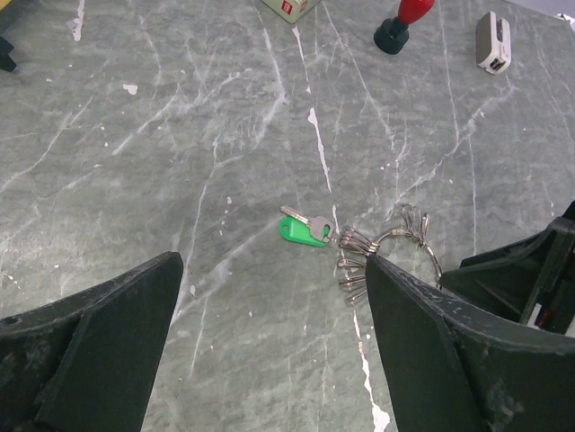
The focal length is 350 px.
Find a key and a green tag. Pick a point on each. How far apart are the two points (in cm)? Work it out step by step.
Key: pixel (316, 224), depth ≈ 32.6 cm
Green tag: pixel (294, 231), depth ≈ 31.4 cm
Gap in the image plane ≈ 2.2 cm
Depth gap = 32.6 − 31.4 = 1.2 cm
Distance = √(gap in the image plane² + depth gap²) = √(2.2² + 1.2²) = 2.5 cm
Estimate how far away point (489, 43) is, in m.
0.504
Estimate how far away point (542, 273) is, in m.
0.251
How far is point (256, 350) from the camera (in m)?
0.270
